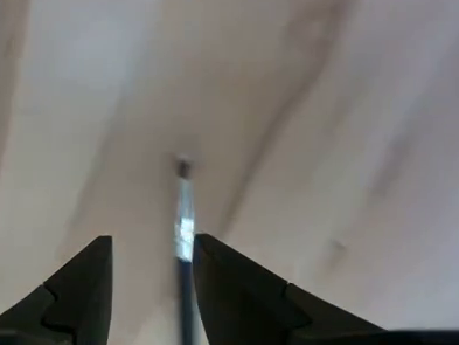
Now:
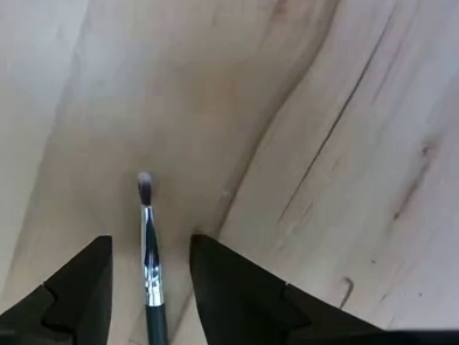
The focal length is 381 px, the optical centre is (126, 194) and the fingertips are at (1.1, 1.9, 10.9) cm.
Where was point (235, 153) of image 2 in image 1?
[252, 143]
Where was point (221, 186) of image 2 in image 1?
[241, 165]
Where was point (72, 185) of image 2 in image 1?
[123, 163]
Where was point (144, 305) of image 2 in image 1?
[176, 258]
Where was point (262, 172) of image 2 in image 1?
[272, 158]
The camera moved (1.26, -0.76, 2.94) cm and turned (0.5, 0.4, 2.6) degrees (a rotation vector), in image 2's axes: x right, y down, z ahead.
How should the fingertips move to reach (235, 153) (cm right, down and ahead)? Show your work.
Same point in image 1: (252, 143)
Lens distortion: small, but the shift is too small to rely on once the turn is undone
Depth by eye ≈ 9.3 cm
Right of the camera = (x - centre x) * depth / focal length = (235 - 126) * 9.3 / 381 = 2.7 cm
Down from the camera = (y - centre y) * depth / focal length = (153 - 194) * 9.3 / 381 = -1.0 cm
Offset = (right, down, depth) - fingertips = (2.7, -1.0, 9.3) - (1.1, 1.9, 10.9) = (1.6, -2.9, -1.6) cm
Would closing now pinch that exact spot? no
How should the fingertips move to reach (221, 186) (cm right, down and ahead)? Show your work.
Same point in image 1: (241, 165)
Lens distortion: small
Without the rotation = (241, 165) rotated by (-0.5, -0.4, -2.6) degrees = (237, 163)
Parallax in y = 163 - 186 = -23 px
Pixels from centre = 163 - 194 = -31 px
Depth = (focal length * move down - pixels from centre * move ahead) / parallax = (381 * (-0.76) - (-31) * 2.94) / (-23) = (-289.56 - (-91.14)) / (-23) = -198.42 / (-23) = 8.6 cm
Right of the camera = (x - centre x) * depth / focal length = (221 - 126) * 8.6 / 381 = 2.1 cm
Down from the camera = (y - centre y) * depth / focal length = (186 - 194) * 8.6 / 381 = -0.2 cm
Offset = (right, down, depth) - fingertips = (2.1, -0.2, 8.6) - (1.1, 1.9, 10.9) = (1.0, -2.1, -2.3) cm
Would closing now pinch that exact spot? no
